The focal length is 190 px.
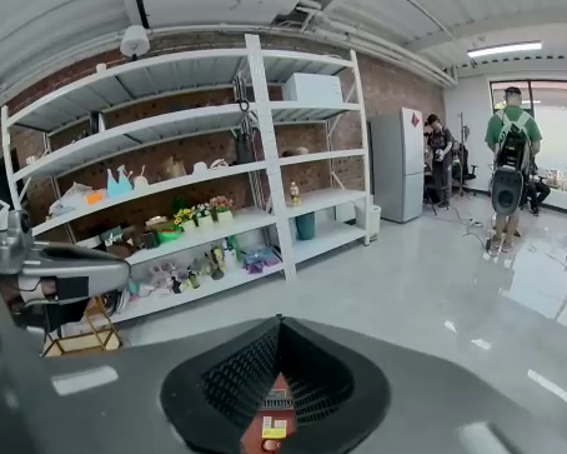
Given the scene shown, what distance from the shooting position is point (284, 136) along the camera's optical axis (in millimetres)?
1847

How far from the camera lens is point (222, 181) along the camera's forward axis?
171.4 cm

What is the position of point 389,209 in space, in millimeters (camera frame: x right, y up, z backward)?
(1420, 243, -2341)

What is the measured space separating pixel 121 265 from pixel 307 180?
208.3 cm

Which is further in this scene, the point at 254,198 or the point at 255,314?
the point at 254,198

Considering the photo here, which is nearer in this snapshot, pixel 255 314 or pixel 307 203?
pixel 255 314

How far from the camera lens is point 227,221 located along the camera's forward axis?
4.630ft

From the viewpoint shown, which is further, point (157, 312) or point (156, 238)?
point (157, 312)

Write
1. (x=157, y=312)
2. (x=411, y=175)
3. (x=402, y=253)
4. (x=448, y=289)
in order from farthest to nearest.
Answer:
(x=411, y=175)
(x=402, y=253)
(x=157, y=312)
(x=448, y=289)

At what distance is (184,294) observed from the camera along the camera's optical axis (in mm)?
1245

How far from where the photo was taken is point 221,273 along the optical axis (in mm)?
1423

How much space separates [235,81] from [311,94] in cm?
72.3

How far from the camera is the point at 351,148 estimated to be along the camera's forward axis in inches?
87.87

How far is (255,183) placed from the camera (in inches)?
70.34

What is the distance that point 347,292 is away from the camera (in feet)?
4.172

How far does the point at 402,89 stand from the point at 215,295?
3.915m

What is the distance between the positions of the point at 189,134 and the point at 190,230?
84.3cm

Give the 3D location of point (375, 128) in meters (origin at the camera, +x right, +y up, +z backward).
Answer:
(1.164, 1.264, -2.117)

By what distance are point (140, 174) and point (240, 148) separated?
1.009 meters

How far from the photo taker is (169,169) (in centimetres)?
123.1

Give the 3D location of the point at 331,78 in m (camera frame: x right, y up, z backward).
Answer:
(0.390, 1.215, -1.293)

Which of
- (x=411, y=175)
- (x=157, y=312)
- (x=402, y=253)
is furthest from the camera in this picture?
(x=411, y=175)

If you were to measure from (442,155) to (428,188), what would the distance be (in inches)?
24.62
